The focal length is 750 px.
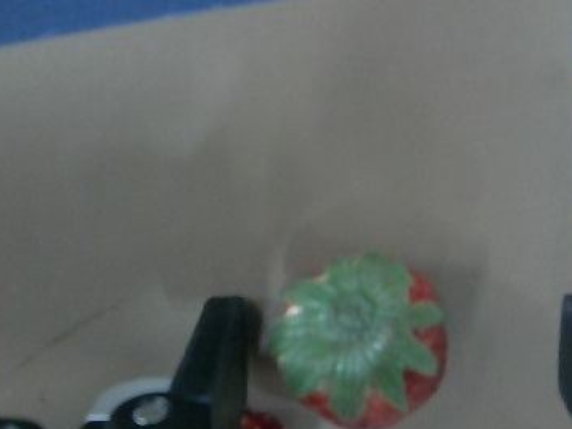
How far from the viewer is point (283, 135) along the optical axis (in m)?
0.135

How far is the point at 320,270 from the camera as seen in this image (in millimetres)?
149

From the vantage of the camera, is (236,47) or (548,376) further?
(548,376)

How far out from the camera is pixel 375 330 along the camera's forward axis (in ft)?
0.418

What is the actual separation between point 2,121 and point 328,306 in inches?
2.46

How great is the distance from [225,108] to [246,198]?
1.8 cm

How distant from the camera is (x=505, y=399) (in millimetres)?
171

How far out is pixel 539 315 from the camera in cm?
16.1

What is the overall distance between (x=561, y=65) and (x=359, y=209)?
0.047m

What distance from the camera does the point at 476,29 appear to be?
0.129m

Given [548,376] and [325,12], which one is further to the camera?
[548,376]

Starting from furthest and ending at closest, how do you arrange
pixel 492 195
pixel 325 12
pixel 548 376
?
1. pixel 548 376
2. pixel 492 195
3. pixel 325 12

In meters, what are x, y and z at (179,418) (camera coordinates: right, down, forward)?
(-0.015, 0.029, 0.112)

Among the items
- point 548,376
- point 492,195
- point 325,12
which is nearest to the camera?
point 325,12

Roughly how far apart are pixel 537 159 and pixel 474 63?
0.025 metres

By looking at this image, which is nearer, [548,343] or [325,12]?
[325,12]

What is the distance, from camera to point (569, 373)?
0.152 m

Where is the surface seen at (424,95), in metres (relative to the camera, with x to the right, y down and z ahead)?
(0.025, -0.022, 0.134)

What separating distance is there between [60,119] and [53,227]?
0.067ft

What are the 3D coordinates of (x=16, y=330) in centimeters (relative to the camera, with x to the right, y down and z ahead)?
(-5.0, 2.1, 14.7)

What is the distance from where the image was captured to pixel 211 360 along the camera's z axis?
0.423 feet

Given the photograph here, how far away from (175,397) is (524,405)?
9.2 centimetres

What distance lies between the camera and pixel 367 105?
0.134 m
